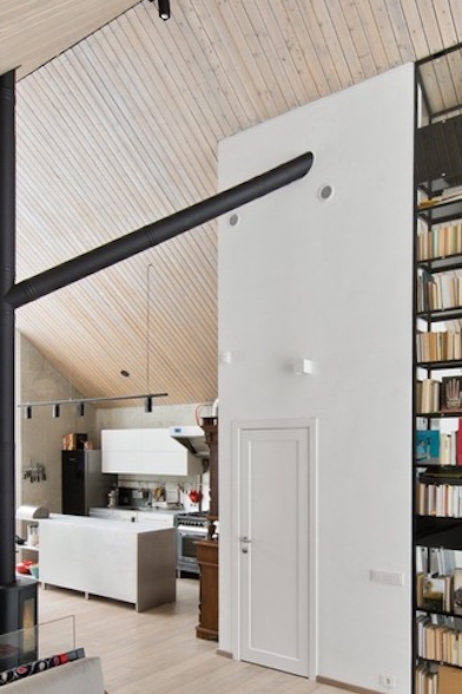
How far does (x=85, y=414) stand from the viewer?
11633mm

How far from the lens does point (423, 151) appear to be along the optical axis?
180 inches

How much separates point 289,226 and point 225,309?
927 mm

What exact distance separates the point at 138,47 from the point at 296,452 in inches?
154

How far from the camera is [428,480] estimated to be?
4.13 metres

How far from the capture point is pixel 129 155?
7.06 meters

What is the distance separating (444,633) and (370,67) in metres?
4.18

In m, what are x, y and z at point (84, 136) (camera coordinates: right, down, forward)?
(-1.53, -2.15, 7.17)

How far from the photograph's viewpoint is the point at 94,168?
742cm

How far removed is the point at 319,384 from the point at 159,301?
13.7 ft

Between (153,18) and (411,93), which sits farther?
(153,18)

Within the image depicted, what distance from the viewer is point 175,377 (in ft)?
32.3

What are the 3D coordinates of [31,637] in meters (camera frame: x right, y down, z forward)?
(-0.98, 1.43, 2.84)

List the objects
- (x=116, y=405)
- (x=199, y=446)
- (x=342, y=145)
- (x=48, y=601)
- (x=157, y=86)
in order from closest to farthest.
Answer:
(x=342, y=145) → (x=157, y=86) → (x=48, y=601) → (x=199, y=446) → (x=116, y=405)

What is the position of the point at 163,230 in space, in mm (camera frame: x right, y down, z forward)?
(-459, -762, 4536)

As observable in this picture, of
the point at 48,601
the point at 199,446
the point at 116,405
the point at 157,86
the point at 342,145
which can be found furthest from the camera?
the point at 116,405

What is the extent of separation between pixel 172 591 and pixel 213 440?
2.19 metres

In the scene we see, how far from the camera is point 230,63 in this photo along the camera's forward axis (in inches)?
221

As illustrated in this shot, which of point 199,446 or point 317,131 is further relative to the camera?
point 199,446

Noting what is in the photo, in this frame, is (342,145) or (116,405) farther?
(116,405)

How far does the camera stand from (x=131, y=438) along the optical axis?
10.5 m

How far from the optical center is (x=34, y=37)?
14.0ft

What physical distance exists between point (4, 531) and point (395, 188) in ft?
12.6
